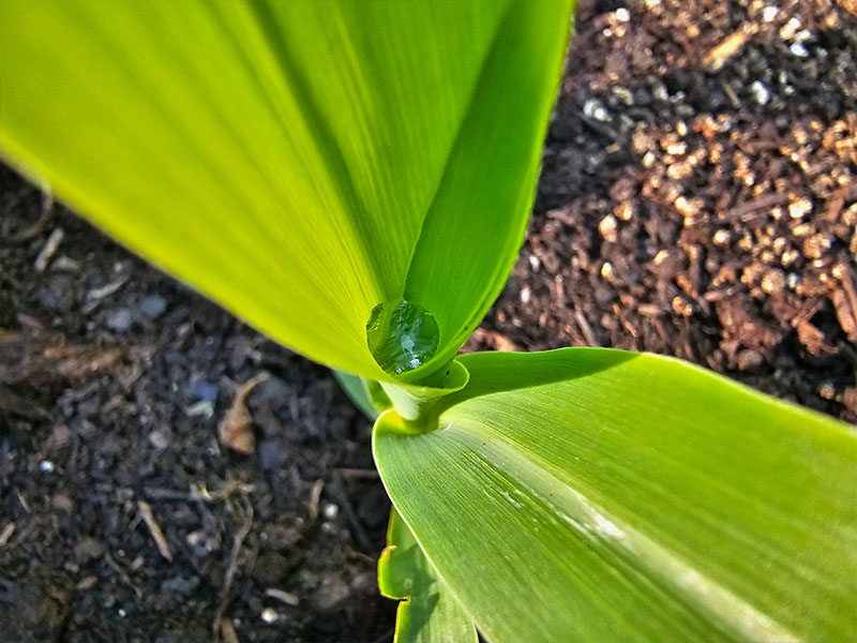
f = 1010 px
[INFO] distance from camera to the wood chip at (240, 419) (m): 0.153
[INFO] nearer of the small twig at (199, 493) and the water droplet at (402, 335): water droplet
[INFO] pixel (193, 30)-pixel (808, 96) closer to camera: pixel (193, 30)
[INFO] pixel (639, 183) range from camera (m): 0.161
[INFO] the water droplet at (402, 335) / the wood chip at (240, 419) distance (m): 0.047
[INFO] pixel (240, 548) camera range (m): 0.146
[INFO] distance pixel (193, 30) to the small twig at (199, 493) (m): 0.081
